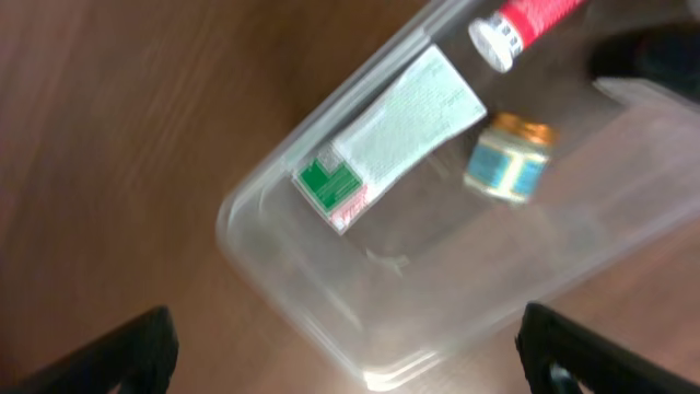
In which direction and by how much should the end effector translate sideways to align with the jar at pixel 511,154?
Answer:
9.0 centimeters right.
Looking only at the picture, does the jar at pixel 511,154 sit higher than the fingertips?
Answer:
Yes.
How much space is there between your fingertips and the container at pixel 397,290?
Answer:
19.5 centimeters.
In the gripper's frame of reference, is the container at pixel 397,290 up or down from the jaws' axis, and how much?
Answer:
11.8 centimeters down.
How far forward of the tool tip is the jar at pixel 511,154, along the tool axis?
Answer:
11.8 centimeters.
